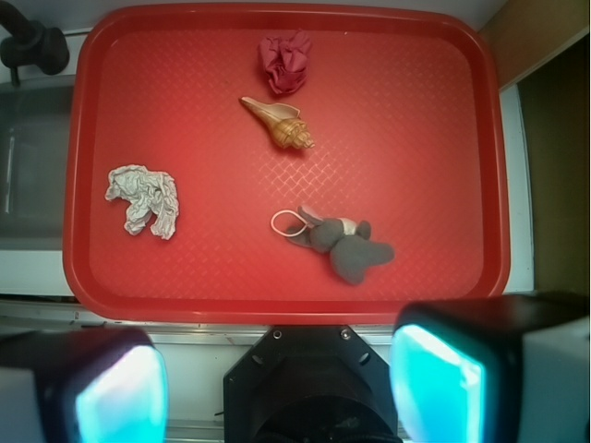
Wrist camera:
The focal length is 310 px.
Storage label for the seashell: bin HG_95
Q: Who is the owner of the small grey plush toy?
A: The photo cannot tell.
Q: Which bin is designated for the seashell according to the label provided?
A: The seashell is designated for bin HG_95.
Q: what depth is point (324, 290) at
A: It's 10.8 inches away.
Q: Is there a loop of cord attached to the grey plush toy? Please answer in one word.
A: Yes
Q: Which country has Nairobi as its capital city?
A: Kenya
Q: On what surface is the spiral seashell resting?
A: The seashell is resting on the red tray.
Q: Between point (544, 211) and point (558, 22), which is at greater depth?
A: Point (544, 211) is deeper.
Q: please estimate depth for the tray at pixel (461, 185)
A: 11.3 inches, roughly.
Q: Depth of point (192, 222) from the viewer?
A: Its depth is about 10.9 inches.
